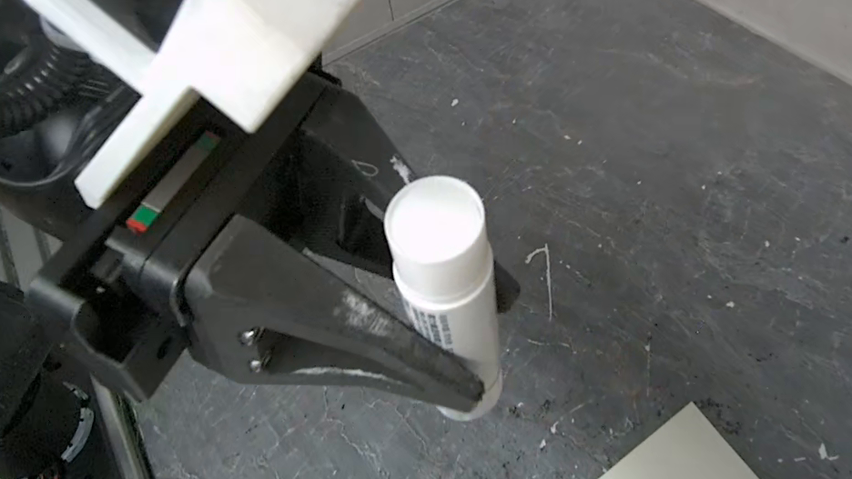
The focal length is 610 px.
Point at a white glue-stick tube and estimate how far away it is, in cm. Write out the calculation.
Pixel: (438, 237)
Edges: (405, 306), (494, 289)
Apparent size = sqrt((494 - 405)**2 + (306 - 289)**2) = 91 px
True size ~ 2.2 cm
Distance from the camera = focal length * true size / apparent size = 610 * 2.2 / 91 = 14.7 cm
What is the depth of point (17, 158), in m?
0.174
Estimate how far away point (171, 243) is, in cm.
15.0
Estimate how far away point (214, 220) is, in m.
0.155
